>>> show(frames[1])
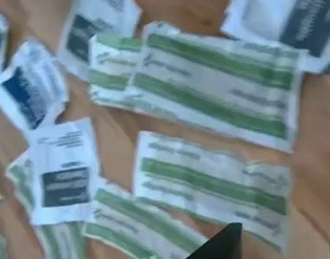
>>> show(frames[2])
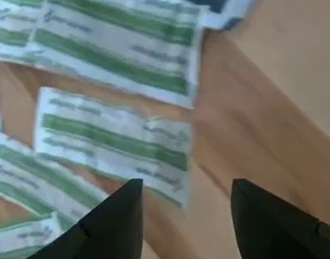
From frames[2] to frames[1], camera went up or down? up
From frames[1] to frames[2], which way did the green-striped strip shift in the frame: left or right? left
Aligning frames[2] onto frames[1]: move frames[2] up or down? down
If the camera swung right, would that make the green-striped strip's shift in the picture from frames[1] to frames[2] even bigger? yes
